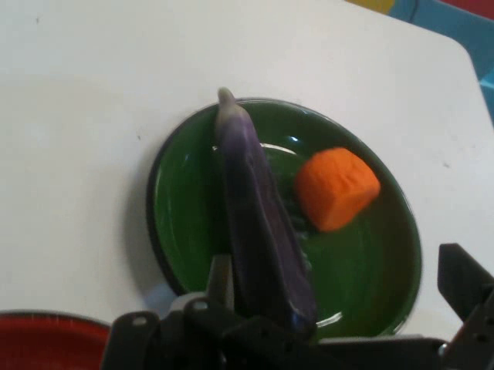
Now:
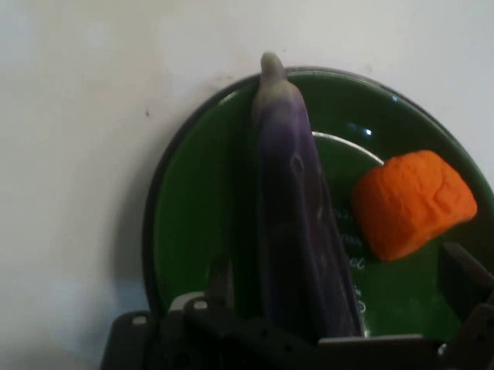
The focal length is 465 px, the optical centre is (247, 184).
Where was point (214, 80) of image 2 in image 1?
[185, 112]
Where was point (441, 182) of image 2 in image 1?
[351, 166]
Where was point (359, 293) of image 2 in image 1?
[305, 255]
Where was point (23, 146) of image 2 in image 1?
[52, 161]
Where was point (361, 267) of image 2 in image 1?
[305, 237]
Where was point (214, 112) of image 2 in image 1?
[187, 131]
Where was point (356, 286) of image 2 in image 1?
[302, 249]
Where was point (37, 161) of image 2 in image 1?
[62, 171]
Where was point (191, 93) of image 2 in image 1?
[168, 121]
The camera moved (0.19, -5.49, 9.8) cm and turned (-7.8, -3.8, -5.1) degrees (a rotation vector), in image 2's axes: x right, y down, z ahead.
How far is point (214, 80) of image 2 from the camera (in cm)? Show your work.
Match in image 1: (185, 112)
Lens distortion: small
Without the rotation = (185, 112) rotated by (7.8, 3.8, 5.1) degrees = (224, 42)
Parallax in y = 42 - 80 = -38 px
Pixels from centre = 42 - 184 = -142 px
Depth = (focal length * move down - pixels from centre * move ahead) / parallax = (465 * (-5.49) - (-142) * 9.8) / (-38) = (-2552.85 - (-1391.6)) / (-38) = -1161.25 / (-38) = 30.6 cm
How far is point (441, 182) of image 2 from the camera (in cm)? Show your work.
Match in image 1: (351, 166)
Lens distortion: small
Without the rotation = (351, 166) rotated by (7.8, 3.8, 5.1) degrees = (390, 112)
Parallax in y = 112 - 182 = -70 px
Pixels from centre = 112 - 184 = -72 px
Depth = (focal length * move down - pixels from centre * move ahead) / parallax = (465 * (-5.49) - (-72) * 9.8) / (-70) = (-2552.85 - (-705.6)) / (-70) = -1847.25 / (-70) = 26.4 cm
